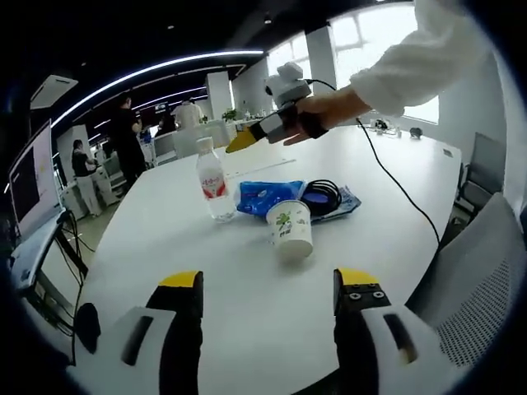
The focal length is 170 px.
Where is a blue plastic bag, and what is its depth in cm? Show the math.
Position in the image: (258, 197)
Edges: (239, 199), (298, 198)
Span in the image = √((298 - 239)² + (199 - 198)²) = 59 px
True span ≈ 11.7 cm
Distance from the camera = focal length × true span / span in the image = 170 × 11.7 / 59 = 33.7 cm
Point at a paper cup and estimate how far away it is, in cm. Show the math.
Position in the image: (288, 218)
Edges: (271, 231), (310, 229)
Span in the image = √((310 - 271)² + (231 - 229)²) = 39 px
True span ≈ 5.8 cm
Distance from the camera = focal length × true span / span in the image = 170 × 5.8 / 39 = 25.3 cm
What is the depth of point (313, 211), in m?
0.33
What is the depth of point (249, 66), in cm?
466.4
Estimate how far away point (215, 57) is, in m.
3.63
